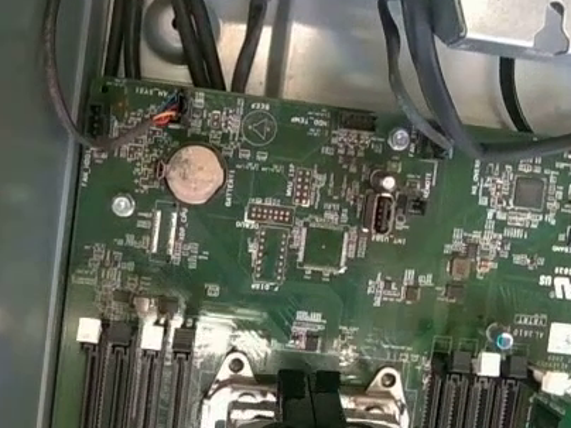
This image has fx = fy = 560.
distance from camera to the spot at 178,45	207 mm
which farther the spot at 125,75 or the spot at 12,269	the spot at 125,75
direct distance the green motherboard at 310,240–the spot at 178,45	88 mm
distance from camera to the green motherboard at 310,240	204 mm
the spot at 279,160 camera distance	200 mm
